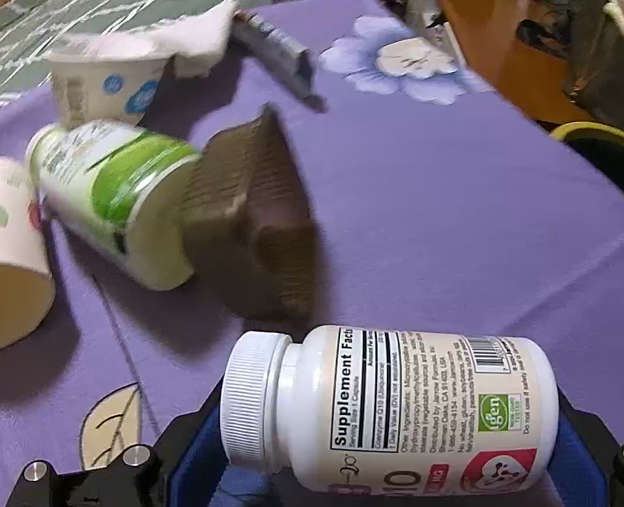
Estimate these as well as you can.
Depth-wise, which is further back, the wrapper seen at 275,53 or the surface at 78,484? The wrapper seen at 275,53 is the farther one.
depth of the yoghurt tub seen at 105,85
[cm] It's roughly 19 cm from the lens.
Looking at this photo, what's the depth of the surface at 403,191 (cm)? Around 20 cm.
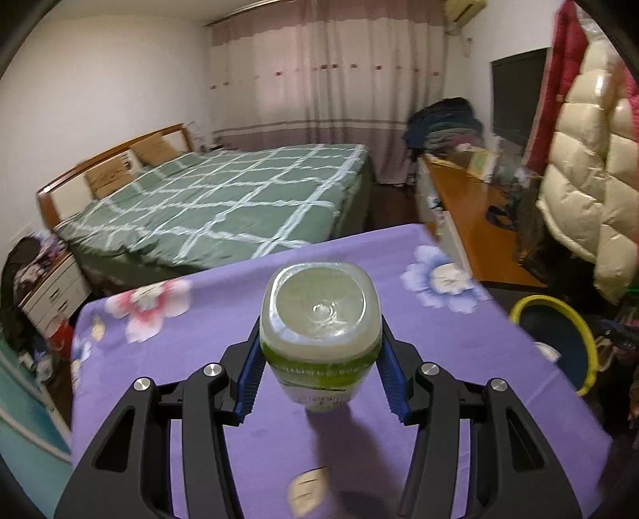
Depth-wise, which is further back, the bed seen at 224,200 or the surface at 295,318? The bed seen at 224,200 is the farther one.
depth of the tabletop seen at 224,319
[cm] It's roughly 30 cm from the lens.
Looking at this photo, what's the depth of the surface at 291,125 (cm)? Around 263 cm.
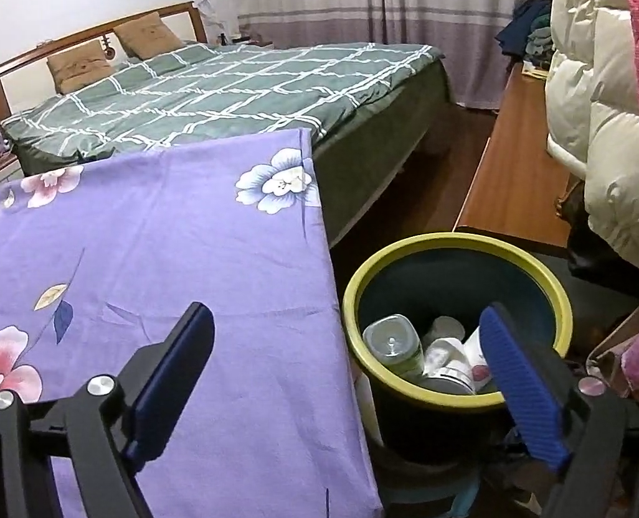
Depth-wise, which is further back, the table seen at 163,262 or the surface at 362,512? The table seen at 163,262 is the farther one.
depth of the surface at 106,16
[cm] It's roughly 205 cm from the lens.
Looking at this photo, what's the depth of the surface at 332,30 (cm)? Around 280 cm.
